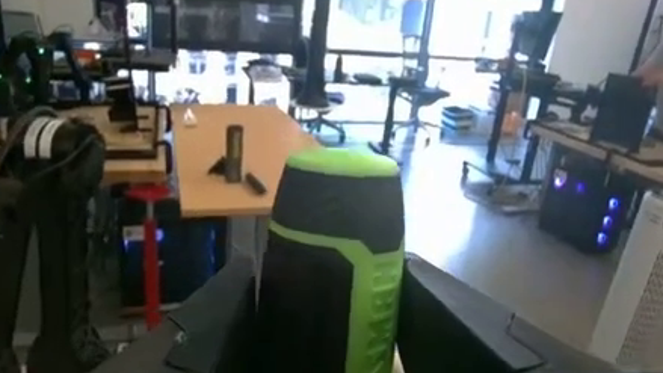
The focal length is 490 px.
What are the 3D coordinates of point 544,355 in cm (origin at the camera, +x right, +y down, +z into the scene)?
(2.8, 2.2, 6.6)

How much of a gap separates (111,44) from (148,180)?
5.685 ft

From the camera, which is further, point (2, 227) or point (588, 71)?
point (588, 71)

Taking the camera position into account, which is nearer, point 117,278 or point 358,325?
point 358,325

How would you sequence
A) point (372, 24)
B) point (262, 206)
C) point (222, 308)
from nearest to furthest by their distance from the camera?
point (222, 308), point (262, 206), point (372, 24)

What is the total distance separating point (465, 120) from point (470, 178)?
69.7 centimetres

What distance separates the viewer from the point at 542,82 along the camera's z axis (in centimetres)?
342.9

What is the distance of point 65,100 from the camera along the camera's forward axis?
91.16 inches

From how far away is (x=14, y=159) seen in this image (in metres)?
0.45

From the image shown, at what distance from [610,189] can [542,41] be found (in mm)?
1167

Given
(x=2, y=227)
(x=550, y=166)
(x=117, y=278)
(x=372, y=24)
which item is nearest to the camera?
(x=2, y=227)

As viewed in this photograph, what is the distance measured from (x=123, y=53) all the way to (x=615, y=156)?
2.82 m

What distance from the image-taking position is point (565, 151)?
3139mm

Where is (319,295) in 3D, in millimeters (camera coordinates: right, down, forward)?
(-2, 19, 88)

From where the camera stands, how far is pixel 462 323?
0.07m

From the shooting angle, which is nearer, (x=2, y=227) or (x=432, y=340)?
(x=432, y=340)

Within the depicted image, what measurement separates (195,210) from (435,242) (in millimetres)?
1860

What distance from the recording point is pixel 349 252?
8.8 cm

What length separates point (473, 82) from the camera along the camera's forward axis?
14.635 ft

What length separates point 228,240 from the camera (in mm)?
2050

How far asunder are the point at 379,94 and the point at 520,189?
4.510ft

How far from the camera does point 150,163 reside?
1702mm

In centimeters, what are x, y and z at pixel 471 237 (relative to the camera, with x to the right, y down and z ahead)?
(87.6, 32.4, 315.5)
